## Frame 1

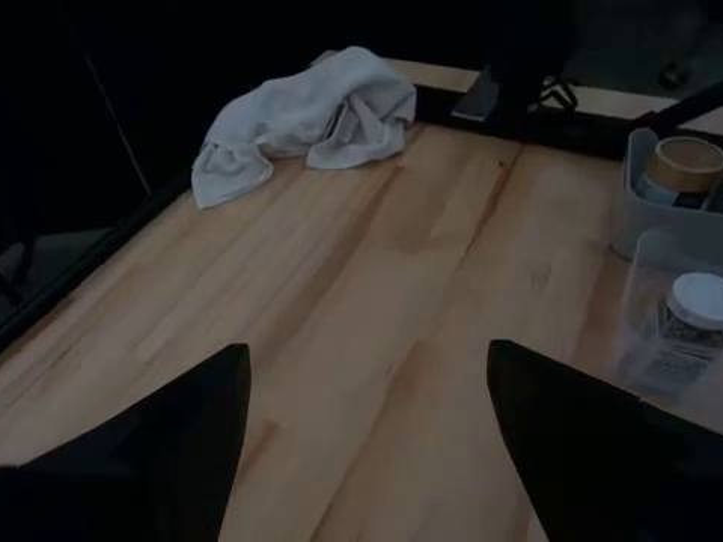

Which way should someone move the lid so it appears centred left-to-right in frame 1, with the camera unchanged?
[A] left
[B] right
A
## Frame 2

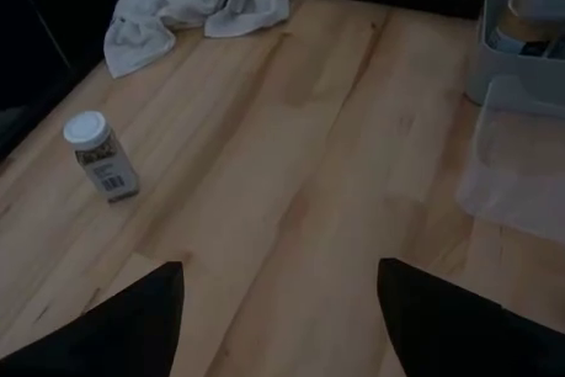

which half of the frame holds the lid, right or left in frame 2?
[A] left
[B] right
A
